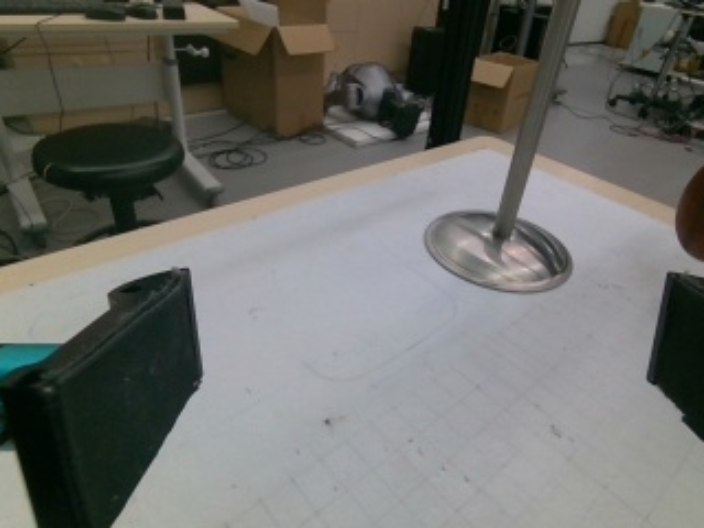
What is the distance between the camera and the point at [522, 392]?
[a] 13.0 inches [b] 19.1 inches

[a]

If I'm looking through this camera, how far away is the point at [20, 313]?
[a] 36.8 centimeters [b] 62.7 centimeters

[a]

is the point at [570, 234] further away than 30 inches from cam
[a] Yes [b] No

[b]

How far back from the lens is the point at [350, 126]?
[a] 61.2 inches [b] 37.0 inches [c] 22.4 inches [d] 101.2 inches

[d]

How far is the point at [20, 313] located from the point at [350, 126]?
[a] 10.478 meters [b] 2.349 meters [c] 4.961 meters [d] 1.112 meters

[b]

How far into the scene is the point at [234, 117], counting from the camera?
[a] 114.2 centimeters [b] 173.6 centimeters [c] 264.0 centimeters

[c]

